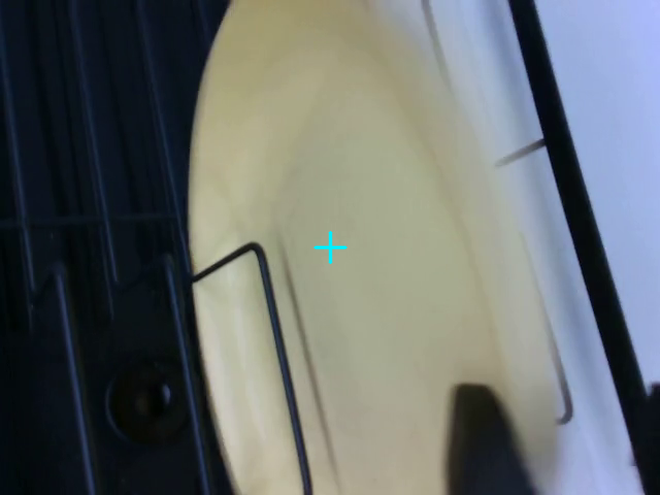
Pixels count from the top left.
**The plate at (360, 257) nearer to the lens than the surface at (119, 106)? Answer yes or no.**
yes

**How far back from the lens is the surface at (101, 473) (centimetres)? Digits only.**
25.0

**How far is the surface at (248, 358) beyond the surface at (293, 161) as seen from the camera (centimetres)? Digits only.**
4.0

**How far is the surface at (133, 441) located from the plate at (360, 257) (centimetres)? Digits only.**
13.1

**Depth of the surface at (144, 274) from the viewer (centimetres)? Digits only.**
27.9

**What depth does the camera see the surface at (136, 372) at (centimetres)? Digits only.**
26.7

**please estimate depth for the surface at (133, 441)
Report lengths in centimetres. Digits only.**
26.0

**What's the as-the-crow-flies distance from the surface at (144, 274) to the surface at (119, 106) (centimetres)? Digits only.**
8.1

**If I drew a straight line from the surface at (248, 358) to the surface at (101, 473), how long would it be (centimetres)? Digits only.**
7.2

